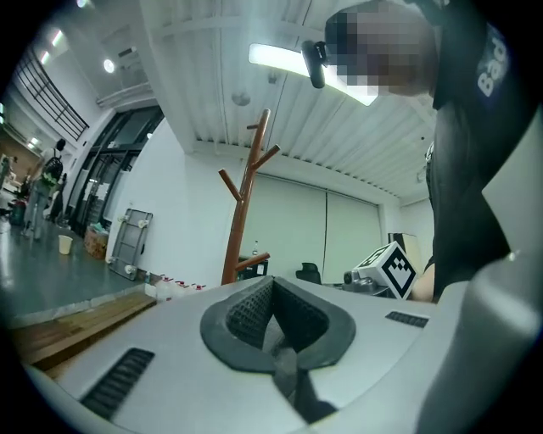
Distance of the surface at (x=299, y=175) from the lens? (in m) The surface at (x=299, y=175) sits about 2.439 m away.
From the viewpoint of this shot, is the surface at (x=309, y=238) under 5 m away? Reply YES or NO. YES
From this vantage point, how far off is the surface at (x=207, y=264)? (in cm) Roughly 175.7 cm from the viewpoint.
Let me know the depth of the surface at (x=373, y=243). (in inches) It's about 104.3 in away.
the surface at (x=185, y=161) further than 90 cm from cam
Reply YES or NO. YES
